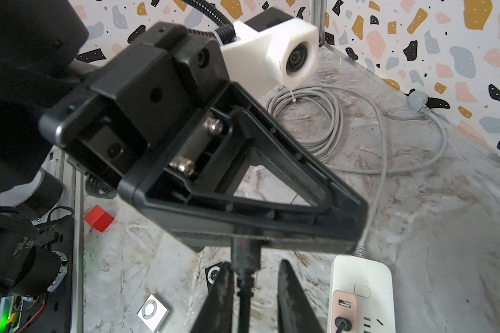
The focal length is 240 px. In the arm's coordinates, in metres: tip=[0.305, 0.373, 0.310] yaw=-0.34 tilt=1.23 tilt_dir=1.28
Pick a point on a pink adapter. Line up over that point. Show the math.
Pink adapter: at (345, 311)
Going straight down, the gripper lands at: (257, 273)
Gap right in the picture ≈ 0.068 m
Gap up in the picture ≈ 0.022 m (as if seen from straight overhead; perspective puts the point's pixel below the landing spot)
Picture right, in the arm's axes = (cos(yaw), sin(yaw)) = (cos(-0.34), sin(-0.34)) = (0.943, -0.333)
Picture up, in the arm's axes = (-sin(yaw), cos(yaw)) = (0.333, 0.943)
Move = gap right × picture right + gap up × picture up = 0.068 × (0.943, -0.333) + 0.022 × (0.333, 0.943) = (0.071, -0.002) m
New position = tip + move = (0.305, 0.373) + (0.071, -0.002) = (0.376, 0.371) m
Distance to move = √(0.071² + (-0.002)²) = 0.071 m
Lined up to begin with (within 0.02 m)? 0.071 ≥ 0.02, so no
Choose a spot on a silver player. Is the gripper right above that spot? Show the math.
Silver player: at (152, 313)
Going straight down, the gripper lands at: (257, 273)
Gap right in the picture ≈ -0.190 m
Gap up in the picture ≈ 0.034 m (as if seen from straight overhead; perspective puts the point's pixel below the landing spot)
Picture right, in the arm's axes = (cos(yaw), sin(yaw)) = (cos(-0.34), sin(-0.34)) = (0.943, -0.333)
Picture up, in the arm's axes = (-sin(yaw), cos(yaw)) = (0.333, 0.943)
Move = gap right × picture right + gap up × picture up = -0.190 × (0.943, -0.333) + 0.034 × (0.333, 0.943) = (-0.168, 0.095) m
New position = tip + move = (0.305, 0.373) + (-0.168, 0.095) = (0.137, 0.468) m
Distance to move = √((-0.168)² + 0.095²) = 0.193 m
Lined up (within 0.02 m)? 0.193 ≥ 0.02, so no
